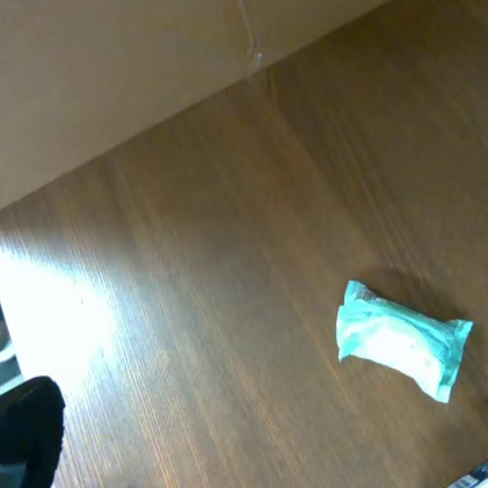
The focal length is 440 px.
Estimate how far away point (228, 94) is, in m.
0.55
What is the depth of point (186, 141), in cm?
53.0
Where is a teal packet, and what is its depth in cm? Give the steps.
Location: (387, 334)
Opposite edges: (338, 320), (459, 363)
Size in pixels = √((459 − 338)² + (363 − 320)²) = 128 px
True size ≈ 11.3 cm
Distance from the camera = focal length × true size ÷ size in pixels = 440 × 11.3 ÷ 128 = 38.8 cm
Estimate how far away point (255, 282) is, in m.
0.46
